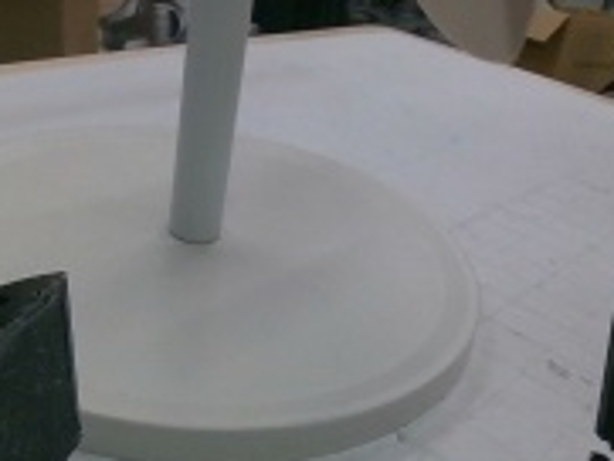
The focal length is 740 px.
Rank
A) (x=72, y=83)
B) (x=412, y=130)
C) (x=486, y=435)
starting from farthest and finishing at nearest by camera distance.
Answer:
1. (x=412, y=130)
2. (x=72, y=83)
3. (x=486, y=435)

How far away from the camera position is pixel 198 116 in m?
0.240

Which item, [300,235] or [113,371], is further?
[300,235]

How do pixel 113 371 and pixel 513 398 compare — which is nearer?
pixel 113 371

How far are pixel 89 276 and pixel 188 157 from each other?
52mm

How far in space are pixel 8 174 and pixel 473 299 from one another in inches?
7.16

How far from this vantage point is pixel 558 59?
268.7cm

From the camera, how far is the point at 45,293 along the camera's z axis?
9.3 centimetres

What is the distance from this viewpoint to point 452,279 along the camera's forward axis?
27.1 centimetres

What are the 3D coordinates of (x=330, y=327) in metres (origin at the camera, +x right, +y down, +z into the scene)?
(0.007, 0.030, 0.229)

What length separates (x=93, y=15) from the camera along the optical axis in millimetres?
2309

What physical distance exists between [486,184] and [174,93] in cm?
19.7

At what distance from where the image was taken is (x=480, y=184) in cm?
40.6

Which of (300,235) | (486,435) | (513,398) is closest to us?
(486,435)

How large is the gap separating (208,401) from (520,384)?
0.109 metres

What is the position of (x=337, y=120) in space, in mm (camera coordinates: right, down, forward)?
(18, -68, 466)

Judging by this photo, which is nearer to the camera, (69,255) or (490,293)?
(69,255)

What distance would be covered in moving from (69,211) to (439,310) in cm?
13.7

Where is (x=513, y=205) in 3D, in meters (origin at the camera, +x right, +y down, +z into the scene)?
(0.106, -0.012, 0.386)

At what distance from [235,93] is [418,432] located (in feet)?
0.397

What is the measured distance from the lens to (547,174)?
0.442 metres

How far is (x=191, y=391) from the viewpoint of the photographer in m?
0.189

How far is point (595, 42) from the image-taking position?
9.015ft
